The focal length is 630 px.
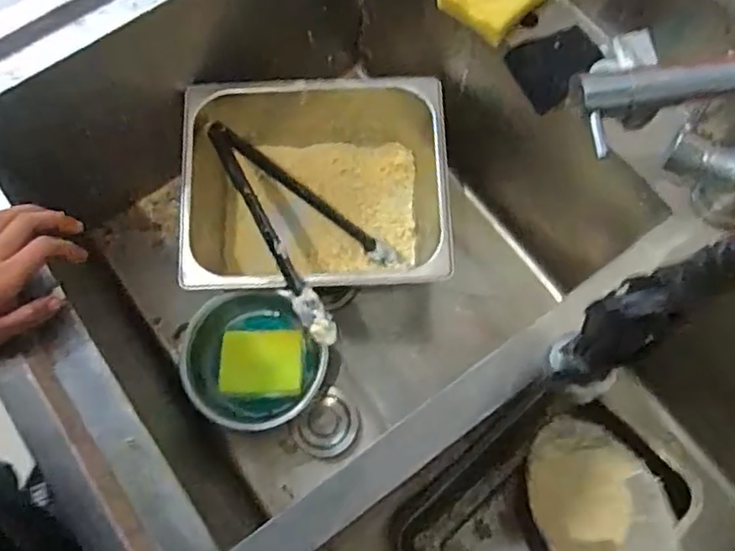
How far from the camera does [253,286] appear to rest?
2.497 ft

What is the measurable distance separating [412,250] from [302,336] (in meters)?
0.20

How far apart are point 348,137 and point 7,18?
44.3 centimetres

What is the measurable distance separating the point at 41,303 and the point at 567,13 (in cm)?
59.0

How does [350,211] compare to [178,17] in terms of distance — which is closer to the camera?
[178,17]

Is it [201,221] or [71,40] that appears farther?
[201,221]

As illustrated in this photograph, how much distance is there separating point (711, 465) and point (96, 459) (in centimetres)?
74.4

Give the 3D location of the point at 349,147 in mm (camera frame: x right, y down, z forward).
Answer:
(-28, -191, 942)

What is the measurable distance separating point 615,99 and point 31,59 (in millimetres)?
579

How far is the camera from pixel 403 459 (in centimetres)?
52.1

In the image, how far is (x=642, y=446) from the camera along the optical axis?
0.72 metres

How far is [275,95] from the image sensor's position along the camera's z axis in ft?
2.72

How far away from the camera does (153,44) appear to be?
729 millimetres

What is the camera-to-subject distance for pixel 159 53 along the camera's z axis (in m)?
0.75

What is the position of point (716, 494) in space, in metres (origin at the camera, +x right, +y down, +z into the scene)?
(0.444, 0.279, 0.816)

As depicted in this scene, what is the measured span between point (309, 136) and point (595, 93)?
23.11 inches

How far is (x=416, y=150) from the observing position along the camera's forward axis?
3.008 feet

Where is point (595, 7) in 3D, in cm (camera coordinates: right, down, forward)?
(23.6, -27.7, 65.9)

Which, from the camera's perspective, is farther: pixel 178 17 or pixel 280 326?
pixel 280 326

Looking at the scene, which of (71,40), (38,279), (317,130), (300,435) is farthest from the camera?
(317,130)

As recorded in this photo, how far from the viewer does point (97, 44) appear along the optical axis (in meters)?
0.67

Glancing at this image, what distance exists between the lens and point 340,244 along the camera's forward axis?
0.91 meters

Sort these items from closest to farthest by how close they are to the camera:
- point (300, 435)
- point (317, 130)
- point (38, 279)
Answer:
1. point (38, 279)
2. point (300, 435)
3. point (317, 130)
